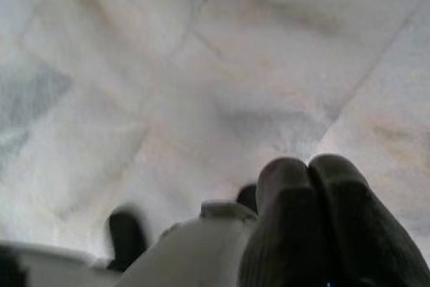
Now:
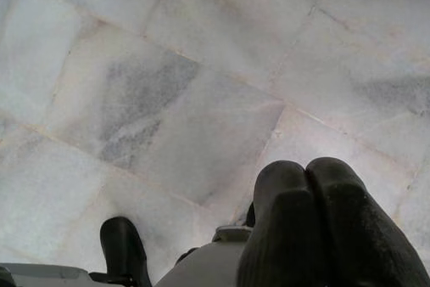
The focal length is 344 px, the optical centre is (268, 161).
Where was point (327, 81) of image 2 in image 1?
[195, 107]
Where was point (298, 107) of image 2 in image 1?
[164, 131]
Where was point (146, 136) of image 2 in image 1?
[16, 145]
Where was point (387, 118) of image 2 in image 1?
[249, 151]
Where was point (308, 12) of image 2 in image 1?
[180, 36]
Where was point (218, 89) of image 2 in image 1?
[87, 106]
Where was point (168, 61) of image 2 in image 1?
[41, 73]
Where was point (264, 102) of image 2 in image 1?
[131, 123]
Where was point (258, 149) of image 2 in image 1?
[121, 169]
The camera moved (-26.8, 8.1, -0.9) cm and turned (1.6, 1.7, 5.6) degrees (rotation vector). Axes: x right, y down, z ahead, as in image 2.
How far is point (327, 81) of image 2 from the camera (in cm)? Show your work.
Same point in image 1: (195, 107)
Lens distortion: small
Corrected for the turn = (195, 107) rotated by (-1.6, -1.7, -5.6) degrees = (180, 124)
Disparity in x = 180 - 327 = -147 px
Pixels from centre = 180 - 268 = -88 px
Depth = (focal length * move right - pixels from centre * move ahead) / disparity = (344 * (-26.8) - (-88) * (-0.9)) / (-147) = (-9219.2 - 79.2) / (-147) = -9298.4 / (-147) = 63.3 cm
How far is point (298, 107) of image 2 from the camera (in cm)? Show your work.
Same point in image 1: (164, 131)
Lens distortion: small
Corrected for the turn = (164, 131) rotated by (-1.6, -1.7, -5.6) degrees = (151, 151)
Disparity in x = 151 - 298 = -147 px
Pixels from centre = 151 - 268 = -117 px
Depth = (focal length * move right - pixels from centre * move ahead) / disparity = (344 * (-26.8) - (-117) * (-0.9)) / (-147) = (-9219.2 - 105.3) / (-147) = -9324.5 / (-147) = 63.4 cm
